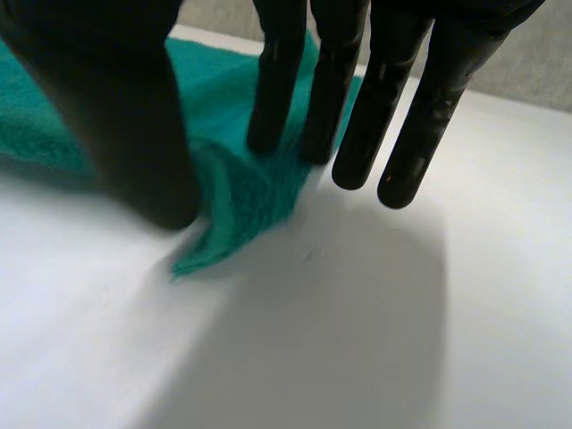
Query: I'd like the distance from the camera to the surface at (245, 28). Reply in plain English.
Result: In this image, the depth of the surface at (245, 28) is roughly 0.661 meters.
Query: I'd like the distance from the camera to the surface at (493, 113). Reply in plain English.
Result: In this image, the depth of the surface at (493, 113) is roughly 0.486 meters.
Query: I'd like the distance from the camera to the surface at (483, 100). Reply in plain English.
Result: In this image, the depth of the surface at (483, 100) is roughly 0.525 meters.
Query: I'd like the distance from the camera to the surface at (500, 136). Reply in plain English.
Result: In this image, the depth of the surface at (500, 136) is roughly 0.425 meters.
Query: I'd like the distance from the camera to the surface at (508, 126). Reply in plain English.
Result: In this image, the depth of the surface at (508, 126) is roughly 0.456 meters.
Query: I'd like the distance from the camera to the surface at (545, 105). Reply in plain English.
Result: In this image, the depth of the surface at (545, 105) is roughly 0.545 meters.
